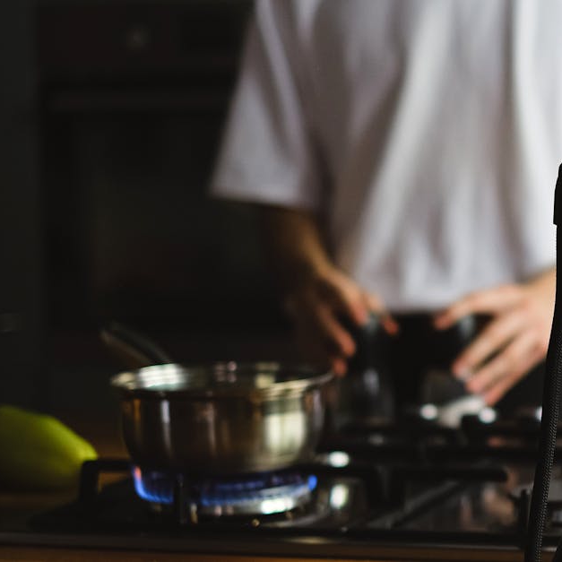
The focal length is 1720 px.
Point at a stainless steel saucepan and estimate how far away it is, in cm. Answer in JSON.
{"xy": [219, 415], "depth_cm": 127.9}
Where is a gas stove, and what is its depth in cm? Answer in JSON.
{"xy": [379, 503], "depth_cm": 132.5}
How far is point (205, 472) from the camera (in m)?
1.29
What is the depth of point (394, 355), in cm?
191.5
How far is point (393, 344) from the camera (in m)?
1.92
